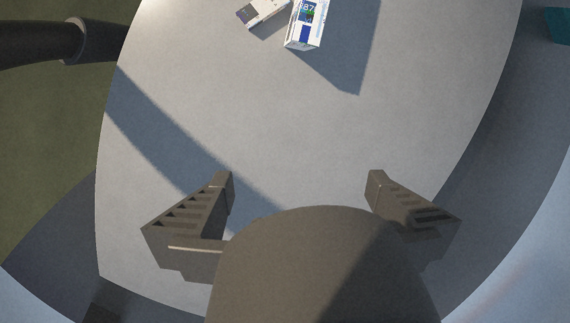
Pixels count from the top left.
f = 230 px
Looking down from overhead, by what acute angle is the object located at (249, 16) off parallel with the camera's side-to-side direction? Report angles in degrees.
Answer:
36°
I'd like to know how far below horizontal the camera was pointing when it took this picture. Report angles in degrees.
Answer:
65°
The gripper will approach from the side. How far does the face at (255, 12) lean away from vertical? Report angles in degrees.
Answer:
90°
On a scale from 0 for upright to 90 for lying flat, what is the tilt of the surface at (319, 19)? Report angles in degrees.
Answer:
90°
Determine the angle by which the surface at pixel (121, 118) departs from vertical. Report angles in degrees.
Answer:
90°
